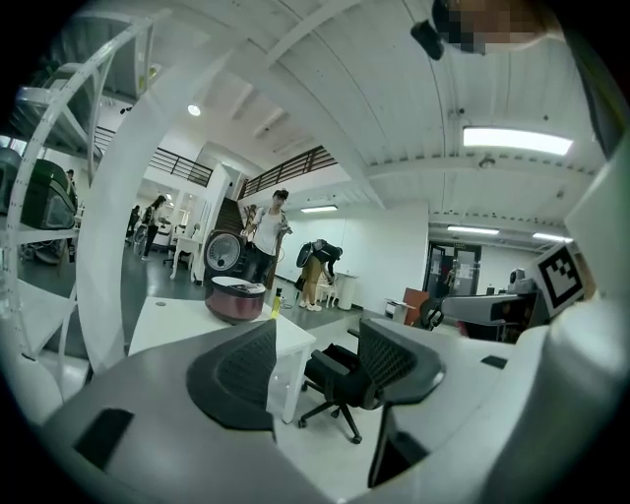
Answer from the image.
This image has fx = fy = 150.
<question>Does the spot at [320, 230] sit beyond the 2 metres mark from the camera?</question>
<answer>Yes</answer>
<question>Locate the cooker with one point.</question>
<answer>[236, 296]</answer>
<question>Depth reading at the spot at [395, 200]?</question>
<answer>3.09 metres</answer>
